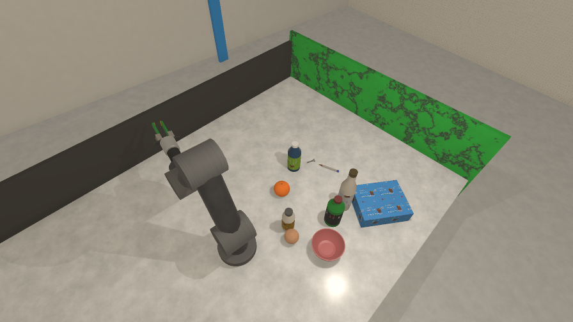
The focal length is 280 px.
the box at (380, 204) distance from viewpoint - 112.6 centimeters
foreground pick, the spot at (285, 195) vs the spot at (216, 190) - The spot at (216, 190)
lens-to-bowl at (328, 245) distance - 107.3 centimeters
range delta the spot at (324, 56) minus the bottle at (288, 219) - 45.2 centimeters
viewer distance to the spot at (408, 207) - 111.7 centimeters
